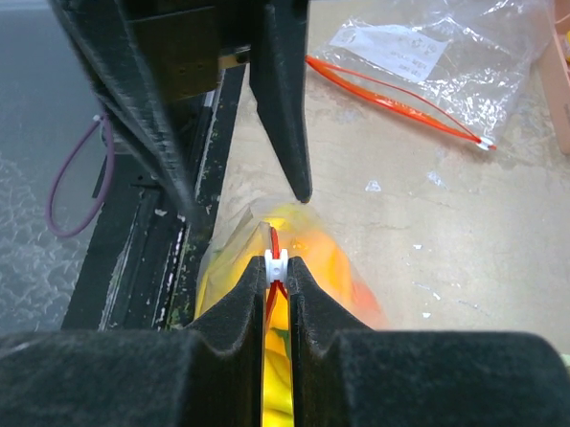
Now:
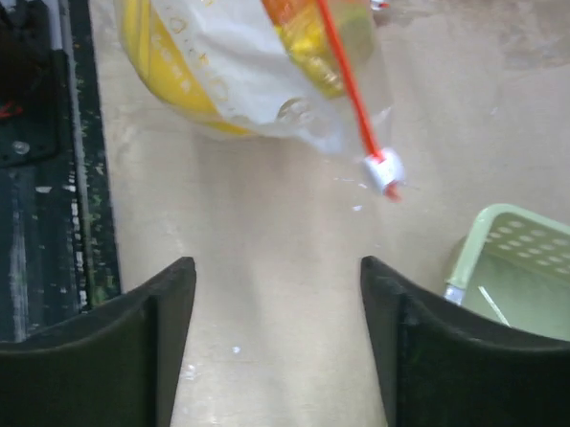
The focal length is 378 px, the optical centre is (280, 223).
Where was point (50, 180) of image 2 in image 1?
[167, 206]
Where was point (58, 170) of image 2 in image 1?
[177, 201]
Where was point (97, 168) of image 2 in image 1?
[206, 207]
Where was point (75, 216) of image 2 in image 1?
[177, 243]
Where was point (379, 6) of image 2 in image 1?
[488, 147]
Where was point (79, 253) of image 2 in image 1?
[171, 274]
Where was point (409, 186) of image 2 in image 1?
[479, 310]
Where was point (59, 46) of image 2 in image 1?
[209, 104]
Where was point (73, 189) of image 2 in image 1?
[183, 219]
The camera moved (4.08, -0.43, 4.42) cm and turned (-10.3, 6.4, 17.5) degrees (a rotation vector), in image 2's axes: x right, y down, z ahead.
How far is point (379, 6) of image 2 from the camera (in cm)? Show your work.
Match in image 1: (488, 147)
Lens distortion: small
Without the rotation = (488, 147) rotated by (10.3, -6.4, -17.5) degrees = (406, 24)
Parallax in x = 406 - 379 = 27 px
Pixels from centre = 406 - 280 = 126 px
Depth = (focal length * move right - pixels from centre * move ahead) / parallax = (378 * 4.08 - 126 * 4.42) / 27 = (1542.24 - 556.92) / 27 = 985.32 / 27 = 36.5 cm
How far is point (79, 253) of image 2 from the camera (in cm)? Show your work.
Match in image 1: (171, 274)
Lens distortion: small
Without the rotation = (171, 274) rotated by (10.3, -6.4, -17.5) degrees = (137, 245)
Parallax in x = 137 - 79 = 58 px
Pixels from centre = 137 - 280 = -143 px
Depth = (focal length * move right - pixels from centre * move ahead) / parallax = (378 * 4.08 - (-143) * 4.42) / 58 = (1542.24 - (-632.06)) / 58 = 2174.3 / 58 = 37.5 cm
